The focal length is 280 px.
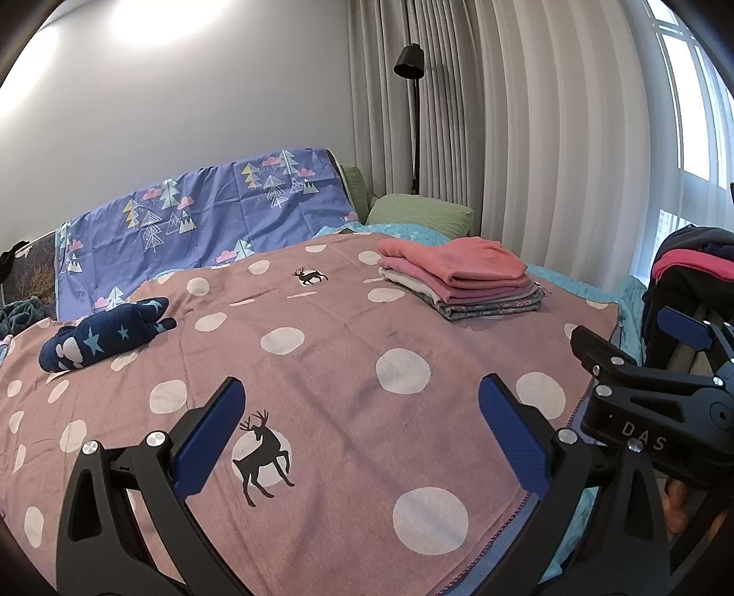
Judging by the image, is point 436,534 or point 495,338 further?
point 495,338

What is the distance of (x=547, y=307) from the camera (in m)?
0.444

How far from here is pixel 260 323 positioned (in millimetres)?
459

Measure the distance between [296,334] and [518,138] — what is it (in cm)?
104.7

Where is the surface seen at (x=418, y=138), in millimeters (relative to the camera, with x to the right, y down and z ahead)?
(267, -765, 1191)

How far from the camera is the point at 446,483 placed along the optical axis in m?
0.210

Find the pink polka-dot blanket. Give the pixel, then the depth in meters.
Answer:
[330, 366], 0.354 meters

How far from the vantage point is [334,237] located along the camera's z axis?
3.156 feet

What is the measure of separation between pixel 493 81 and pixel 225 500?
1370 mm

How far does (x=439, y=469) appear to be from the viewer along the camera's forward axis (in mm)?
224

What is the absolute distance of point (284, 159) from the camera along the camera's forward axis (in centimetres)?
121.9

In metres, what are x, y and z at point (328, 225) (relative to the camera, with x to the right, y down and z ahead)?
(-0.155, -0.320, 1.220)

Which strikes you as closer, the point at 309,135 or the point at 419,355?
the point at 419,355

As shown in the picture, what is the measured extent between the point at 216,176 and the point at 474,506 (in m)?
1.366

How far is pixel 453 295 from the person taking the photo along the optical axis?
38.8cm

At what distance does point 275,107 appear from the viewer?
1.219 metres

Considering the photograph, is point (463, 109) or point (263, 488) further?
point (463, 109)

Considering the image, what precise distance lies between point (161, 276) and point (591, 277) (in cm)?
146.0

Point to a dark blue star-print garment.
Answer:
[97, 339]
